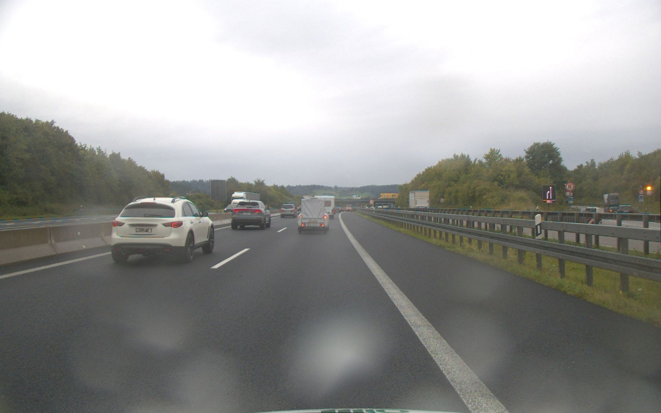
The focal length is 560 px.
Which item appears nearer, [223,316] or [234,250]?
[223,316]

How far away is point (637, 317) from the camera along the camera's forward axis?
26.6 ft

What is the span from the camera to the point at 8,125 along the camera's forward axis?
220ft

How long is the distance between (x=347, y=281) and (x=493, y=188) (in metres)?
70.9

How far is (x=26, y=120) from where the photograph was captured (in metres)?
75.5

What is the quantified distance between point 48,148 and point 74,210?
8.86 metres

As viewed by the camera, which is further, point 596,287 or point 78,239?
point 78,239

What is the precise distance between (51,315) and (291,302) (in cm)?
340

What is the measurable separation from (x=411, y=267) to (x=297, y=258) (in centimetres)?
375

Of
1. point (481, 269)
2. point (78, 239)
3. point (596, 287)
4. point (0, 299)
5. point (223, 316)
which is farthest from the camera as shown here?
point (78, 239)

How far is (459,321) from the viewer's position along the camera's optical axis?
293 inches

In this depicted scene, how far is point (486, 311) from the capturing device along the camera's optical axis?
816 cm

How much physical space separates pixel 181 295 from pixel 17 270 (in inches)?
219

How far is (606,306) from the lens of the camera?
339 inches

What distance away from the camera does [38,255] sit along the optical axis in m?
14.6

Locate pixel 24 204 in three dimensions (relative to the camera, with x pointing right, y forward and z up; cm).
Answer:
(-3733, 6663, -21)

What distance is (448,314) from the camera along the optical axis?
25.8ft

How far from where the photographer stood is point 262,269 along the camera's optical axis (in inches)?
520

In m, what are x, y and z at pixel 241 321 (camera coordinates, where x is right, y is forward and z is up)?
(-1.26, 7.37, -1.50)

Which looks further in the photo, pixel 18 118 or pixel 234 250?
pixel 18 118

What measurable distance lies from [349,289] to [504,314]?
124 inches

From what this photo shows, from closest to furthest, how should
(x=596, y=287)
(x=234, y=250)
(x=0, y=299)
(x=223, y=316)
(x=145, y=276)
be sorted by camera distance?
(x=223, y=316) → (x=0, y=299) → (x=596, y=287) → (x=145, y=276) → (x=234, y=250)

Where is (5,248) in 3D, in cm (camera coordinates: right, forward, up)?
(-791, 1330, -104)
